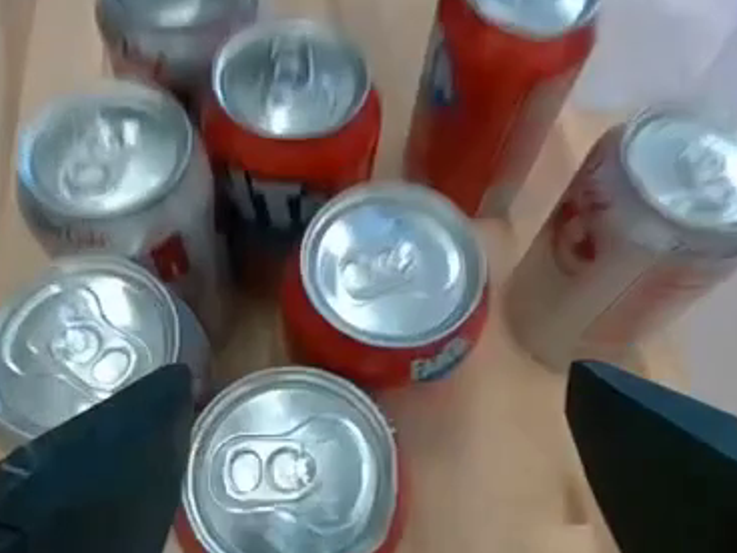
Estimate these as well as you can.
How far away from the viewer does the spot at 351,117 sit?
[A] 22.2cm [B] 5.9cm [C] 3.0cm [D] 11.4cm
A
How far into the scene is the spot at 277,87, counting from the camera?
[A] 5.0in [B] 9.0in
B
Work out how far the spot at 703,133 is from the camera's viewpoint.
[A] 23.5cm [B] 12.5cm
A
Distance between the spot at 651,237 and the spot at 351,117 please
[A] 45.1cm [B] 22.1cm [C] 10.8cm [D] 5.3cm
C
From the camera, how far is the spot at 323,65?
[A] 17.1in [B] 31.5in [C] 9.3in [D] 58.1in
C
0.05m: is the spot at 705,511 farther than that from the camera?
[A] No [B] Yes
B
